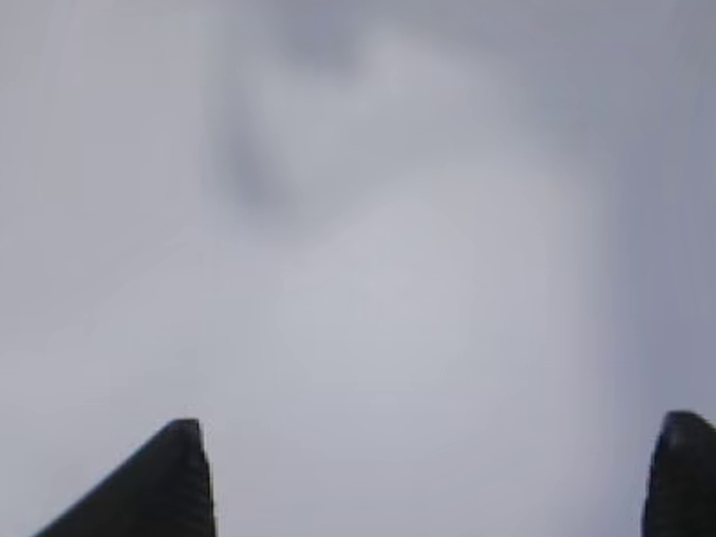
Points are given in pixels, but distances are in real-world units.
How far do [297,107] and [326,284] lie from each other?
0.174ft

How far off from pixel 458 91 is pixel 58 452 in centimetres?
16.8

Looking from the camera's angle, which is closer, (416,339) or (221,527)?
(416,339)

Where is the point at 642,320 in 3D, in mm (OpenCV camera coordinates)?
(86, 16, 262)

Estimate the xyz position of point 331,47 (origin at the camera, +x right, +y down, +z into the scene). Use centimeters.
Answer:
(-0.7, -6.2, 24.8)

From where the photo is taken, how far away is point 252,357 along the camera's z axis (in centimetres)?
27.6

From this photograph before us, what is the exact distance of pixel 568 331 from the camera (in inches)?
10.41

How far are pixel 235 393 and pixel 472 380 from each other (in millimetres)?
73

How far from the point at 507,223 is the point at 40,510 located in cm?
17.5

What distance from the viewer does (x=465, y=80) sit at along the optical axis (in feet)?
0.81

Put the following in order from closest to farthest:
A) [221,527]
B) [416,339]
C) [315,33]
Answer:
[315,33], [416,339], [221,527]

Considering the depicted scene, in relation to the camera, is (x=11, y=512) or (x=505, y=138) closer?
(x=505, y=138)

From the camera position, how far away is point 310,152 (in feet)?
0.84

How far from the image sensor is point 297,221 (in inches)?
10.35

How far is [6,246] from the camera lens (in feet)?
0.90

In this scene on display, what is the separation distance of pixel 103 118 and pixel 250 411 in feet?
0.32

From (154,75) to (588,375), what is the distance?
0.15 metres

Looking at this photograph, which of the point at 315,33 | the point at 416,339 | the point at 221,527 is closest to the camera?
the point at 315,33

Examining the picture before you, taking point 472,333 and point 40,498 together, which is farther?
point 40,498

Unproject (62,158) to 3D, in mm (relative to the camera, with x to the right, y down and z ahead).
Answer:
(-84, -32, 264)

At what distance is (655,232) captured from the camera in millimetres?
254

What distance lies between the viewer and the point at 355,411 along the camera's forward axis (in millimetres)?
278

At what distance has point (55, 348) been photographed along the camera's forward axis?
281 millimetres
